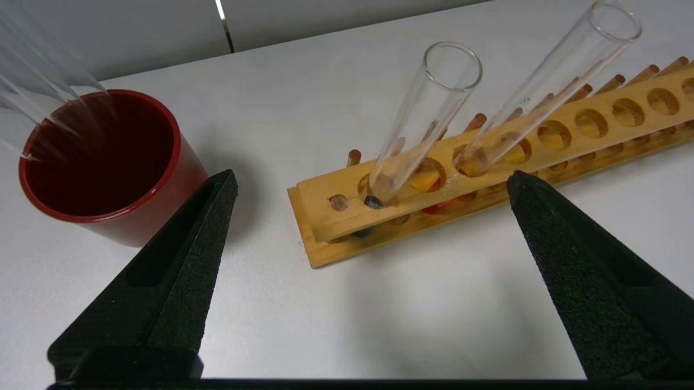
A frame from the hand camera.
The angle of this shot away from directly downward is 22 deg.
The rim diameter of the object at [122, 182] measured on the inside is 7 centimetres.
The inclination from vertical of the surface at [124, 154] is 11 deg.
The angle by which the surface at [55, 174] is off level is 81 deg.
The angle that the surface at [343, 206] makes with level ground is 2 deg.
